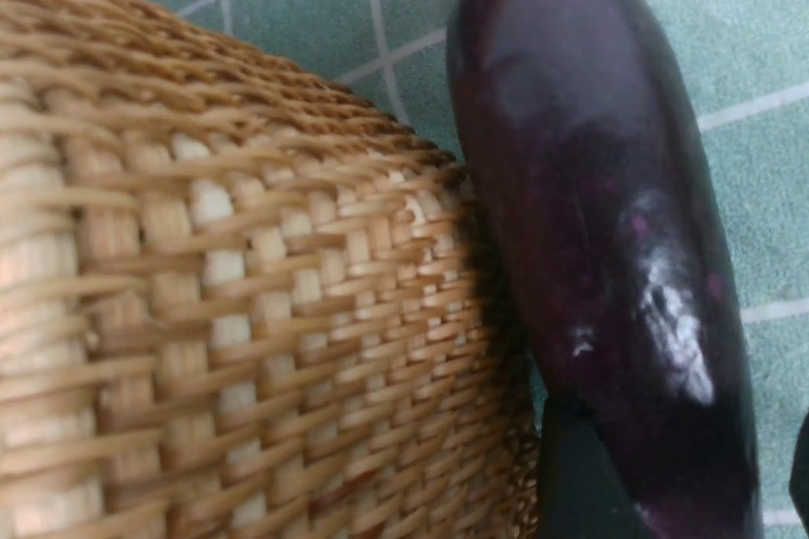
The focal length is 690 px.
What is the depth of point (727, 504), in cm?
10.8
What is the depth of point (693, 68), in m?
0.146
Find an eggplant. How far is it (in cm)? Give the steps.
Pixel: (604, 258)
Opposite edges: (513, 293), (724, 232)
Size in the image = √((724 − 513)² + (293 − 232)²) = 220 px
True size ≈ 3.5 cm
Distance from the camera = focal length × true size / size in the image = 690 × 3.5 / 220 = 11.0 cm
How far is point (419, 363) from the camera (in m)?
0.115
